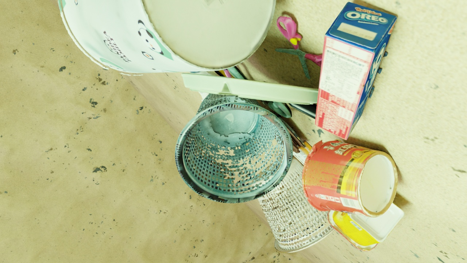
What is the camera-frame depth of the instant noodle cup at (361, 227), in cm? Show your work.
Edges: (329, 221), (404, 213)
Physical size across the view ≈ 15.2 cm
Apparent size = √((404 − 329)² + (221 − 213)²) = 75 px
Focal length ≈ 330 px
Distance from the camera = focal length × physical size ÷ apparent size = 330 × 15.2 ÷ 75 = 66.9 cm
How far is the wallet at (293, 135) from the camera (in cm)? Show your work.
Edges: (274, 114), (297, 152)
Physical size across the view ≈ 10.7 cm
Apparent size = √((297 − 274)² + (152 − 114)²) = 44 px
Distance from the camera = focal length × physical size ÷ apparent size = 330 × 10.7 ÷ 44 = 80.2 cm
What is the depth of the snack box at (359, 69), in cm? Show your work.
Edges: (367, 7), (327, 131)
Physical size across the view ≈ 16.5 cm
Apparent size = √((367 − 327)² + (131 − 7)²) = 130 px
Distance from the camera = focal length × physical size ÷ apparent size = 330 × 16.5 ÷ 130 = 41.9 cm
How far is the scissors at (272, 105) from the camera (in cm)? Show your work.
Edges: (228, 68), (291, 116)
Physical size across the view ≈ 16.7 cm
Apparent size = √((291 − 228)² + (116 − 68)²) = 79 px
Distance from the camera = focal length × physical size ÷ apparent size = 330 × 16.7 ÷ 79 = 69.8 cm
